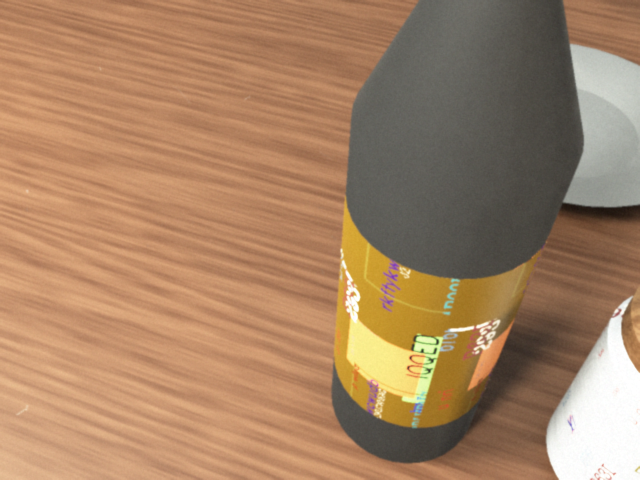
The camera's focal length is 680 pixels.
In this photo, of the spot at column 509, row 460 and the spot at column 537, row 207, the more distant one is the spot at column 509, row 460.
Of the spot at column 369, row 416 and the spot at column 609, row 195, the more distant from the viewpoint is the spot at column 609, row 195.
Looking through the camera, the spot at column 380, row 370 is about 0.284 m away.
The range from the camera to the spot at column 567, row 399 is 0.320 m.
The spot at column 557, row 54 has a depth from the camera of 0.189 m.
